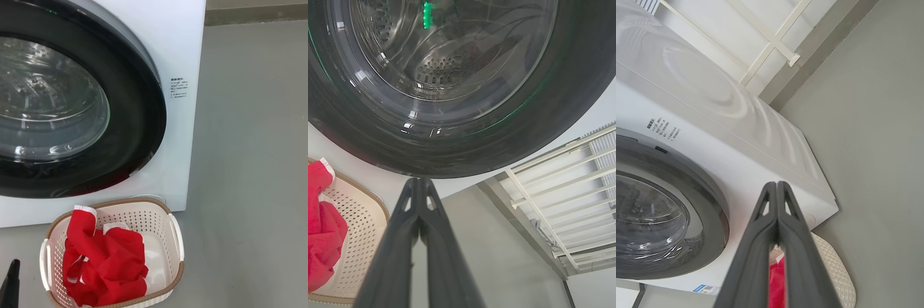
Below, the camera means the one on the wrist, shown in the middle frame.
the door at (384, 128) depth from viewpoint: 14.1 inches
nearer item, the white railing at (593, 188) vs the point at (425, 15): the point at (425, 15)
the point at (527, 237) or the point at (371, 187) farther away: the point at (527, 237)
